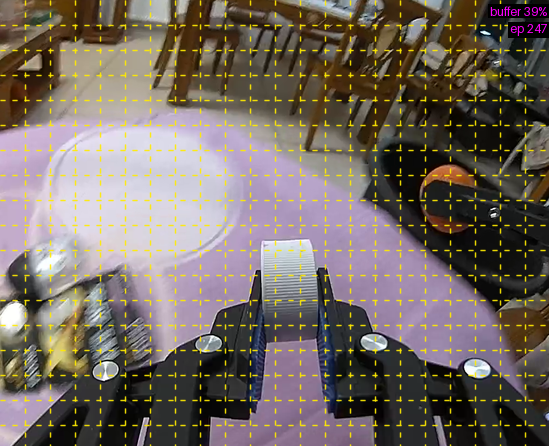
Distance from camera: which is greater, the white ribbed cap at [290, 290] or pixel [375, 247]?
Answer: pixel [375, 247]
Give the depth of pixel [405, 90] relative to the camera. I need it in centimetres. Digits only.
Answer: 299.4
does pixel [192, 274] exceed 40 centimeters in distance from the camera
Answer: no
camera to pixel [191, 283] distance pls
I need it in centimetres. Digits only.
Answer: 20.6
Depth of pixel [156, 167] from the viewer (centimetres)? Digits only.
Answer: 26.0
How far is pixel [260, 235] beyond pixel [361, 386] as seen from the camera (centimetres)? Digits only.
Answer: 17.4
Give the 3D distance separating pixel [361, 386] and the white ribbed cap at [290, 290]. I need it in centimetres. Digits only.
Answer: 3.6
